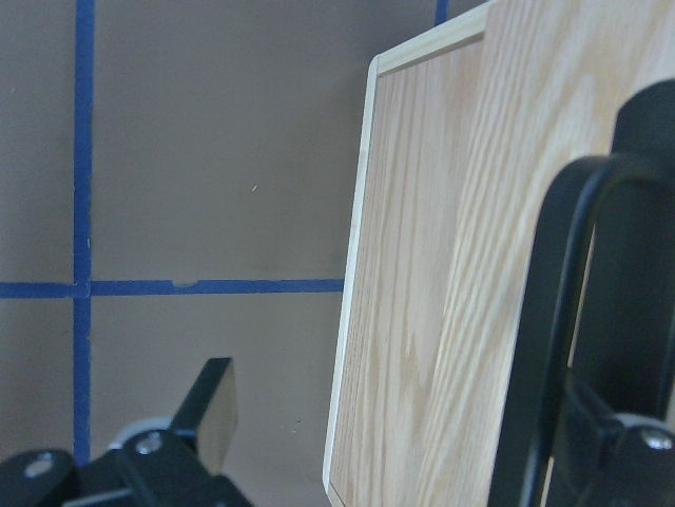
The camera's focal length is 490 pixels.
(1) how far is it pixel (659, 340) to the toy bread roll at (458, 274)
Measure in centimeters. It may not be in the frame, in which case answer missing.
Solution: missing
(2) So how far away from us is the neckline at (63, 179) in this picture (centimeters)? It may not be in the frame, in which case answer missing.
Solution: missing
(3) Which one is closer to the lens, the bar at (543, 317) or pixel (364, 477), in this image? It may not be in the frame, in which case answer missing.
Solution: Of the bar at (543, 317) and pixel (364, 477), the shallower in depth is the bar at (543, 317).
